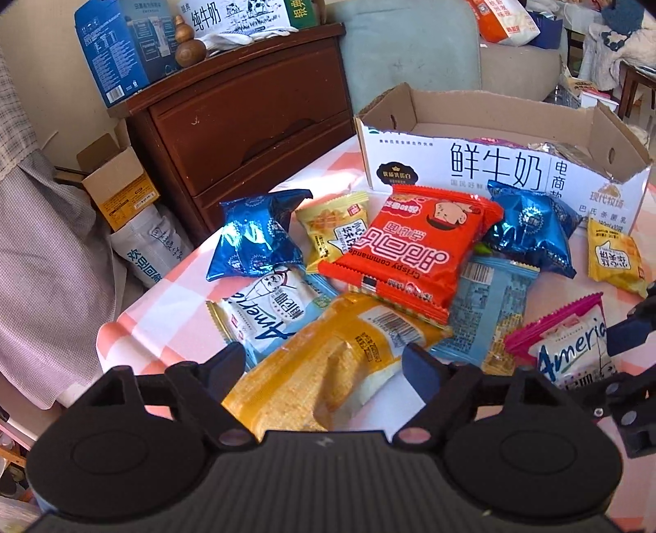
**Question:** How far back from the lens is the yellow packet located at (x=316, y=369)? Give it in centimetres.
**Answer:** 14.1 cm

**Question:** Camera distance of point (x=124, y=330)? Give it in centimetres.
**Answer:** 24.9 cm

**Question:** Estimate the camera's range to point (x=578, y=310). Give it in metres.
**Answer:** 0.129 m

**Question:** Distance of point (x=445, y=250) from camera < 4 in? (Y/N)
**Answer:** N

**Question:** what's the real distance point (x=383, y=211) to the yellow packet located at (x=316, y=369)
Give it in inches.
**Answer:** 4.8 in

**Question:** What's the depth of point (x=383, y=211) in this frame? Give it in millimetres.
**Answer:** 210 mm

